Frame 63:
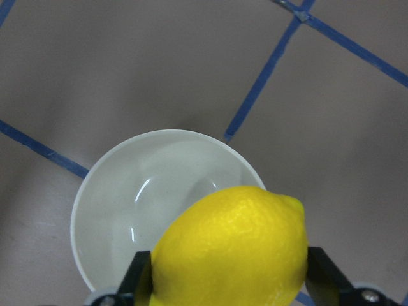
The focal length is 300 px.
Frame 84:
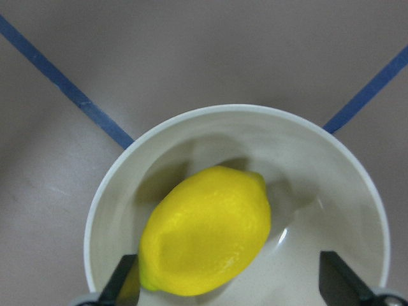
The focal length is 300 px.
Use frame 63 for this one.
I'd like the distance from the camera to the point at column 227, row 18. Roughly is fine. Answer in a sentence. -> The point at column 227, row 18 lies at roughly 286mm from the camera.
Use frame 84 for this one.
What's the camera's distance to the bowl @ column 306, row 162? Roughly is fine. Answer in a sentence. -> From the lens, the bowl @ column 306, row 162 is about 181mm away.
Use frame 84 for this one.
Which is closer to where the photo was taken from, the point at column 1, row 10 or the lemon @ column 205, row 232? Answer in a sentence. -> Depth-wise, of the point at column 1, row 10 and the lemon @ column 205, row 232, the nearer is the lemon @ column 205, row 232.
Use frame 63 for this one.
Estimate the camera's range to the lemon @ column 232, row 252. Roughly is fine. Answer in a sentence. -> The distance between the camera and the lemon @ column 232, row 252 comes out to 144mm.
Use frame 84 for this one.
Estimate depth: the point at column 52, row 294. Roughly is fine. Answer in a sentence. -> The depth at the point at column 52, row 294 is 235mm.
